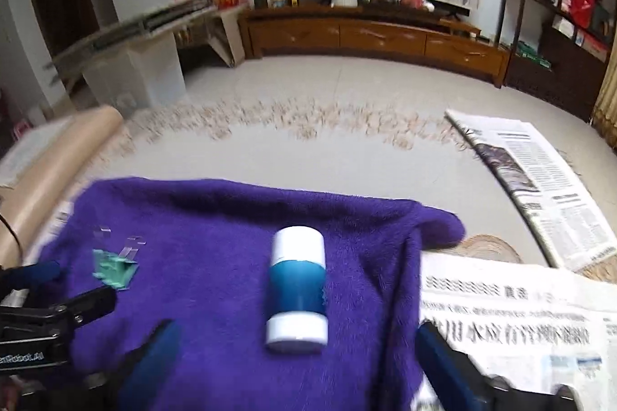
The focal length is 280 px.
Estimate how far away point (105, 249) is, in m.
0.231
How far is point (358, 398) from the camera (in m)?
0.148
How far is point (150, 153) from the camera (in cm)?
33.1
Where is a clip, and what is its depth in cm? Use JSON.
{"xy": [115, 269], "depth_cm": 20.0}
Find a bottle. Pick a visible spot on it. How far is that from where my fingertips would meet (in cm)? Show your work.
Where the fingertips would meet: at (299, 320), depth ≈ 12.9 cm
Bottle: at (298, 289), depth ≈ 15.8 cm
Ahead = object depth - fingertip depth = 15.8 - 12.9 = 2.9 cm
Right of the fingertips ≈ 0.0 cm
Down from the fingertips ≈ -1.0 cm
Total distance = √(ahead² + right² + down²) = √(2.9² + 0.0² + (-1.0)²) = 3.1 cm
